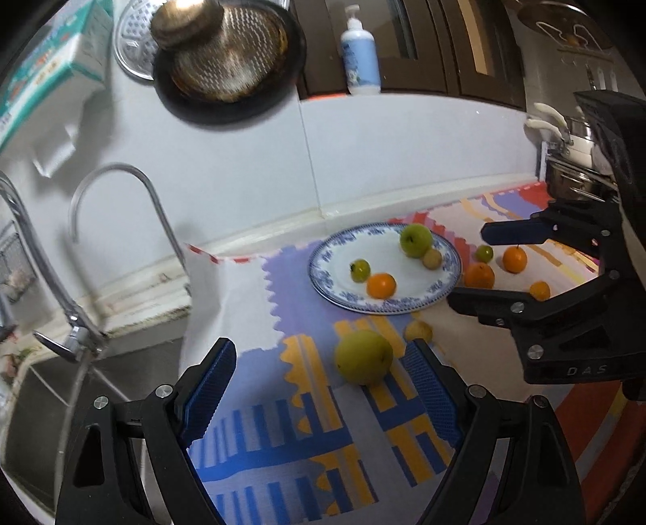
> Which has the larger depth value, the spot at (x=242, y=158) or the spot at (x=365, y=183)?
spot at (x=365, y=183)
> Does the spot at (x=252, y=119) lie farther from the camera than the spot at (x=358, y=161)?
no
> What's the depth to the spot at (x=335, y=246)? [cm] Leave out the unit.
39.2
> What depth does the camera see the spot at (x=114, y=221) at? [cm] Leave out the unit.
30.6
